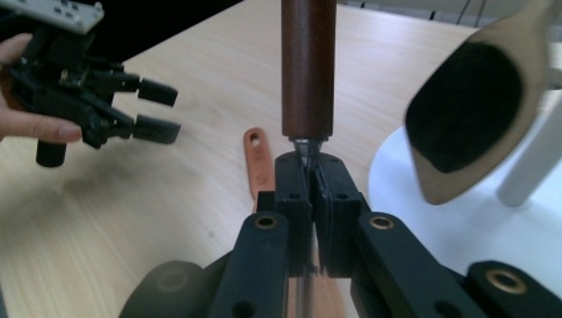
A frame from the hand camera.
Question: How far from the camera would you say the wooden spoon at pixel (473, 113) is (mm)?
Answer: About 149 mm.

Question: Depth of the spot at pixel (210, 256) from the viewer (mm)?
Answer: Maybe 228 mm.

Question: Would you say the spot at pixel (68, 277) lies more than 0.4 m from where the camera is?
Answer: No

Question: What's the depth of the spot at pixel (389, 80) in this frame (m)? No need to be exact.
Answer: The depth is 0.35 m.

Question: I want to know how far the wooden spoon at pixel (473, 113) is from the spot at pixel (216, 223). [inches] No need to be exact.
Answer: Somewhere around 8 in.

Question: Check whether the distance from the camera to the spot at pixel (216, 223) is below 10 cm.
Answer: No

